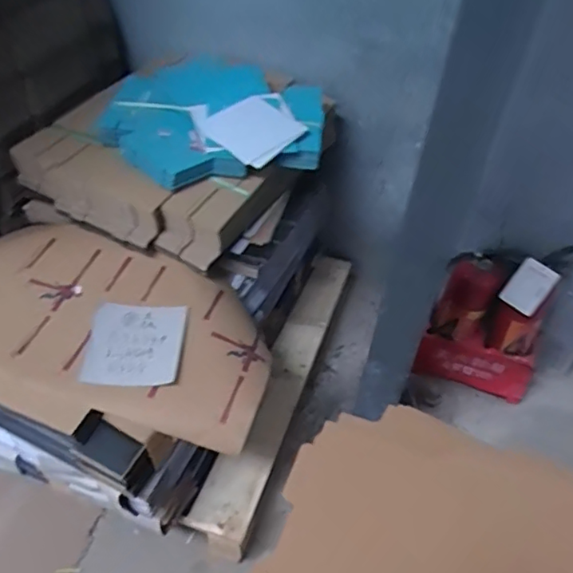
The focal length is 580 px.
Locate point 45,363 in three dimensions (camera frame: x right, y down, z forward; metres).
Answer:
(-0.457, 0.146, 1.092)

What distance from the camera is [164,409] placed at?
1.056 meters

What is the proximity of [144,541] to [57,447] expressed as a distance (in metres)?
0.442

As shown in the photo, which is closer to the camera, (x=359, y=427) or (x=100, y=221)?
(x=359, y=427)

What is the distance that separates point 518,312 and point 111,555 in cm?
117.6

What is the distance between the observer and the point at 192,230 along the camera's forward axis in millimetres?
1244

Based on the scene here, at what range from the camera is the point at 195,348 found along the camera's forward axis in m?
1.144

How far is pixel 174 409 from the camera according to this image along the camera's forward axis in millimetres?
1058

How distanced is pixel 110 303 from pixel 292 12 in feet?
3.364

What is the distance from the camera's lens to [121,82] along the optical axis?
1501mm

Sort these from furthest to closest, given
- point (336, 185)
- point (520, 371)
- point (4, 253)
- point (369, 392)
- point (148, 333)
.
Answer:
point (336, 185) > point (520, 371) > point (369, 392) > point (4, 253) > point (148, 333)

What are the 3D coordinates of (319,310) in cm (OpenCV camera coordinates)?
(10.4, 7.6, 180.7)

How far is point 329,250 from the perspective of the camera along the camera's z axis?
2.001m

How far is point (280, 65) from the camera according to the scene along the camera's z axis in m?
1.774

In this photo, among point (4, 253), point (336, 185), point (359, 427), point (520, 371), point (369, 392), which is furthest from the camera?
point (336, 185)

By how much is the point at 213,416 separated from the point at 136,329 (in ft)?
0.799

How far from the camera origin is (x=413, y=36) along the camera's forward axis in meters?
1.633

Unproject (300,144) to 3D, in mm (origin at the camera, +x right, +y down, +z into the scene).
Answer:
(33, -334, 1354)

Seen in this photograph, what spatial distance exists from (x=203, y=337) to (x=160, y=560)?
575 millimetres

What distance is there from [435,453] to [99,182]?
0.920 meters

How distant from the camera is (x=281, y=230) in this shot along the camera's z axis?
140.2 centimetres

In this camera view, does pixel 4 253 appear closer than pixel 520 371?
Yes

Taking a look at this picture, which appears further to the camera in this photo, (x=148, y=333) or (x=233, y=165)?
(x=233, y=165)
